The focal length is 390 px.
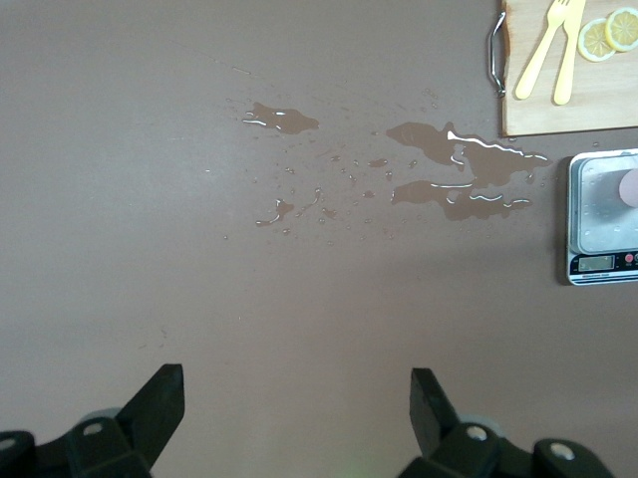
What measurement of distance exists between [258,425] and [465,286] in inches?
16.54

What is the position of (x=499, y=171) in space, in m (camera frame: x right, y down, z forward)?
(0.275, -0.111, 0.594)

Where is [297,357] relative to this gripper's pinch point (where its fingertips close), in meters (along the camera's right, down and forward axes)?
(-0.030, 0.127, 0.477)

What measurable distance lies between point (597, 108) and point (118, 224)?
0.749 m

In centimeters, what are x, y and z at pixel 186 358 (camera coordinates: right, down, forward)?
(-22.5, 19.3, 64.1)

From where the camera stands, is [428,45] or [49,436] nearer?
[428,45]

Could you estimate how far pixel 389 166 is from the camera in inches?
23.35

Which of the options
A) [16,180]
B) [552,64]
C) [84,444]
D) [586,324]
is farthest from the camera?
[586,324]

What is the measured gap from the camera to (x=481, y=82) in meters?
0.573

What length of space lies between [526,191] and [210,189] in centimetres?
49.2

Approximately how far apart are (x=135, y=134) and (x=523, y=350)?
711 mm

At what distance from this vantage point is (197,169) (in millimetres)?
593

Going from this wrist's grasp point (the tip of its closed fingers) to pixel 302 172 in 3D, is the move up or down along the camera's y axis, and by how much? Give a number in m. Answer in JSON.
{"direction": "up", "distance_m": 0.171}

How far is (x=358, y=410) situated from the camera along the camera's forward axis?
0.656 metres

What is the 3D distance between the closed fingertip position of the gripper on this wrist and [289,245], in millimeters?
454

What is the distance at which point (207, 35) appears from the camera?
0.561 m

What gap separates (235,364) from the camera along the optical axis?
64.3cm

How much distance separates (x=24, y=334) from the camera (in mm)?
632

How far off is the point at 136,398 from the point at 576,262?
0.651 meters

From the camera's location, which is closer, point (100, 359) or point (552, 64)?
point (552, 64)

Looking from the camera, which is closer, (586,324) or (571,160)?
(571,160)

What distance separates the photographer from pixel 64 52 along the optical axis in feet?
1.850

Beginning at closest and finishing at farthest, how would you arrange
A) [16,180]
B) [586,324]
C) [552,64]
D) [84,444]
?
[84,444] < [552,64] < [16,180] < [586,324]

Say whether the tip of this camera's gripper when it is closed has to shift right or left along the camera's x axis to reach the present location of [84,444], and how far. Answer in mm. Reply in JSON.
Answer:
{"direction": "left", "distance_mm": 50}

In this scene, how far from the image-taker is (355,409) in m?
0.656

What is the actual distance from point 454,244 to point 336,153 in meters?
0.234

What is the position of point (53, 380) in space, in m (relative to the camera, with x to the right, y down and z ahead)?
(-0.453, 0.233, 0.646)
